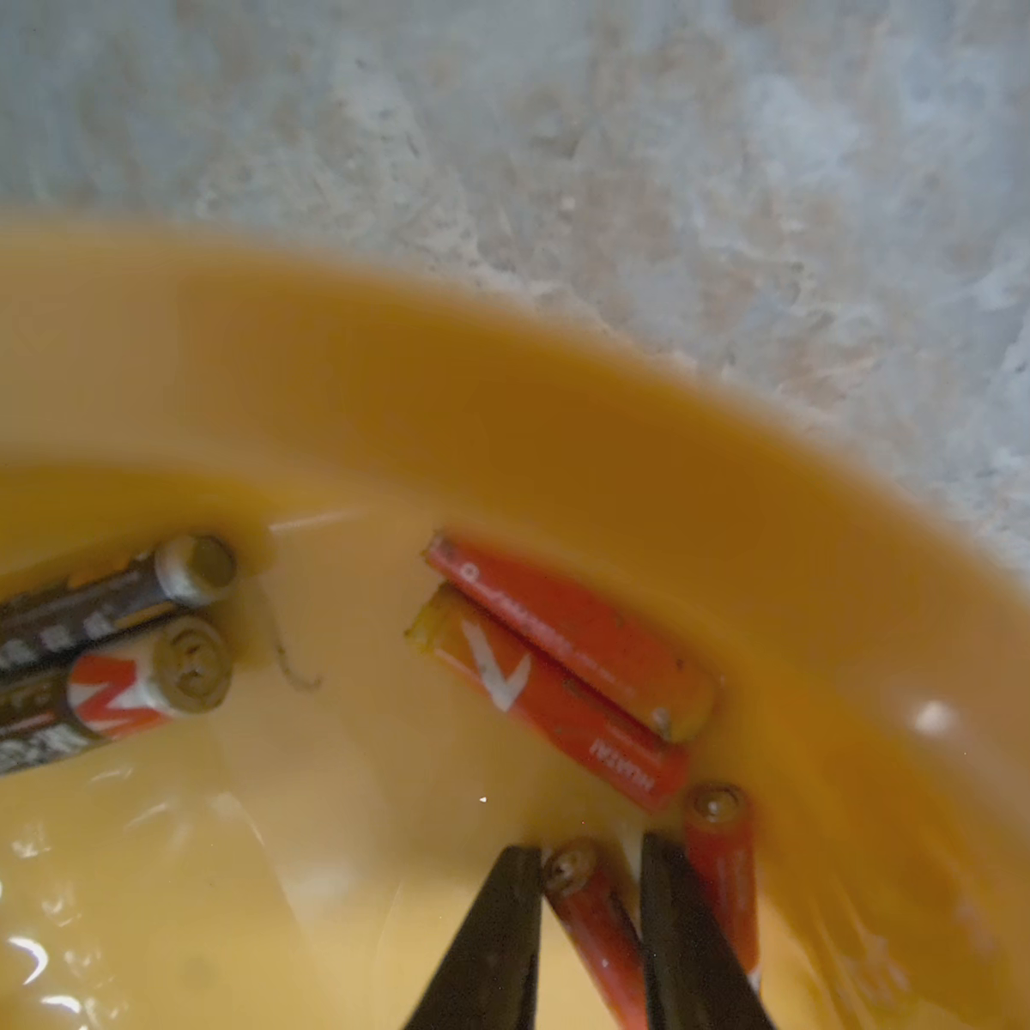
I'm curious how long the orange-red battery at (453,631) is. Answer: roughly 1.7 in
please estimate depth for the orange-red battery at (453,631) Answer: roughly 3.2 in
